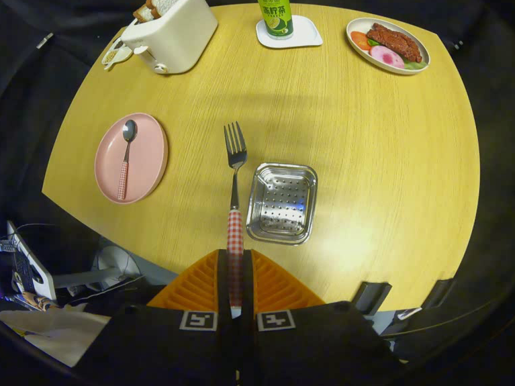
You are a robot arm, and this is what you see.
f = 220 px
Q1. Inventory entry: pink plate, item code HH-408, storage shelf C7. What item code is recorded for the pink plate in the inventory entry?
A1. HH-408

Q2. In this image, is the perforated metal cutlery holder at pixel <282, 203> narrower than 170 millimetres? Reply YES or NO.
A2. YES

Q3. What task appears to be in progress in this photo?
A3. A gripper appears to be handling a fork above a table.

Q4. Which is farther away in this picture, the cream toaster at pixel <172, 31> or the pink plate at pixel <131, 157>?
A4. the pink plate

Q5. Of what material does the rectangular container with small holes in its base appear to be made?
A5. Shiny metal

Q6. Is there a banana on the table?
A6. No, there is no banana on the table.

Q7. Distance of the green-labelled bottle at pixel <274, 5> relative to the cream toaster at pixel <172, 31>, in millimeters?
A7. about 201 millimetres

